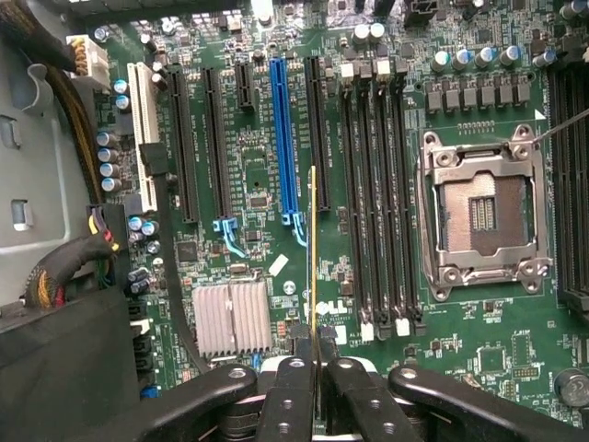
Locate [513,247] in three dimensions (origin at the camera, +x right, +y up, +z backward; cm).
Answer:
(13.2, -1.3, -21.6)

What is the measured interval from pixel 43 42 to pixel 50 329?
0.413ft

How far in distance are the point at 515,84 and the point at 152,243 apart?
0.240m

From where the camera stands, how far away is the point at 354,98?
215 millimetres

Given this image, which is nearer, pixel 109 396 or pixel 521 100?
pixel 109 396

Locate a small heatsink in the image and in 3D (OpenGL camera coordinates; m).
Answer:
(233, 318), at (-0.037, -0.056, -0.221)

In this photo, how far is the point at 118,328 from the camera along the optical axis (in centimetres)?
19.3

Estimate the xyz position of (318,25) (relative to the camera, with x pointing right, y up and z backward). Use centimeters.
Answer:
(1.5, 12.0, -21.6)

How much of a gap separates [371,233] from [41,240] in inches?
6.98

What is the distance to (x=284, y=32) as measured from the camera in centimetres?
21.7

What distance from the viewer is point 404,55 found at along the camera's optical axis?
0.705 ft

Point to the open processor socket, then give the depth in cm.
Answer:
[484, 212], 21.7 cm

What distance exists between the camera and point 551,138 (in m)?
0.215

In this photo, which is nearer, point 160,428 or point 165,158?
point 160,428

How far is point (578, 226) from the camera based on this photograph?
214 millimetres

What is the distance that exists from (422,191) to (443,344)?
0.320 feet

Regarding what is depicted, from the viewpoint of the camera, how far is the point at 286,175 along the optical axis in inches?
8.50

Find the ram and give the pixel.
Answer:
(313, 249)

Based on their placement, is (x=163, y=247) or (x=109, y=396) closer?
(x=109, y=396)

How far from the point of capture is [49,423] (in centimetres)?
13.7
